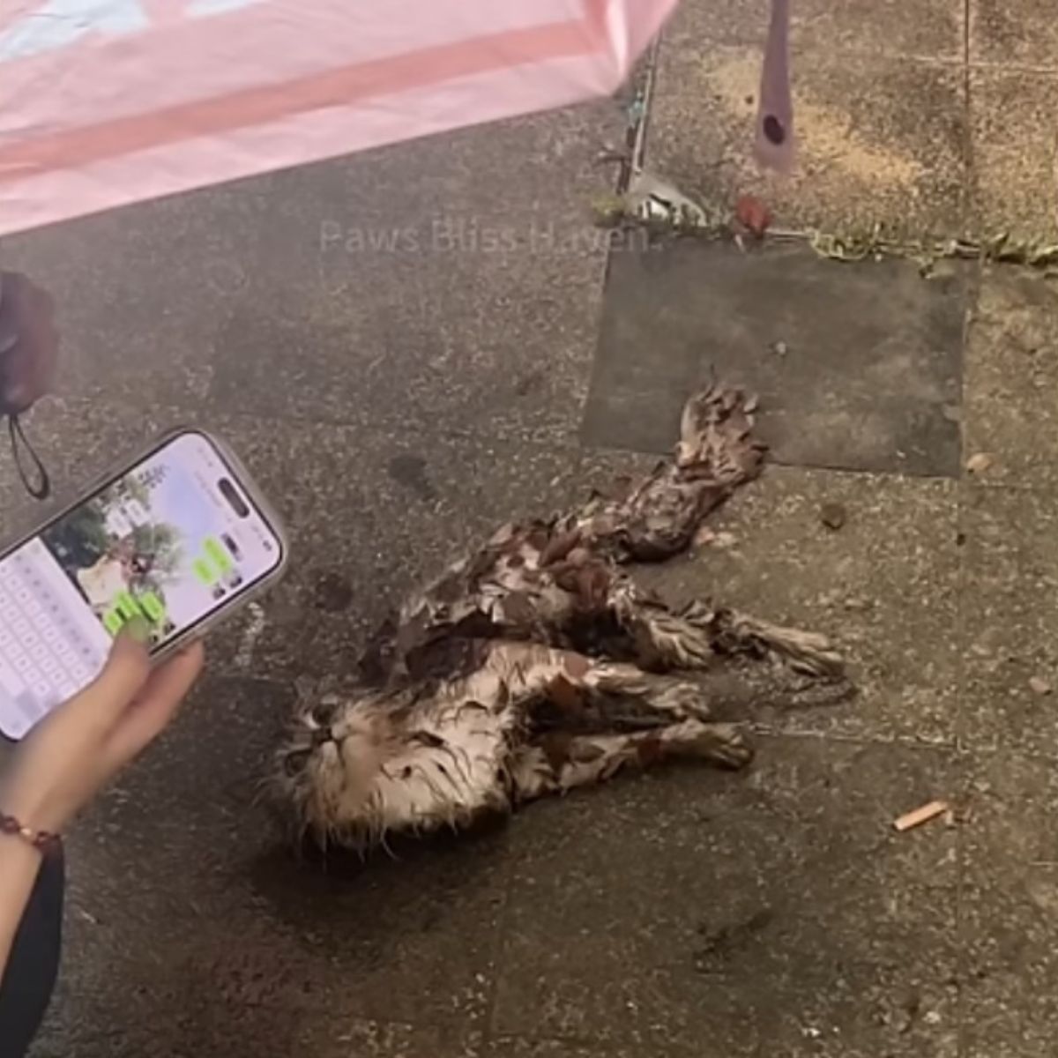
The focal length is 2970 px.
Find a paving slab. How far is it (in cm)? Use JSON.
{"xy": [787, 353], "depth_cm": 305.9}
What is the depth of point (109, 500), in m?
2.385
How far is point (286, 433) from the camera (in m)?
3.041
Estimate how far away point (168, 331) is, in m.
3.135
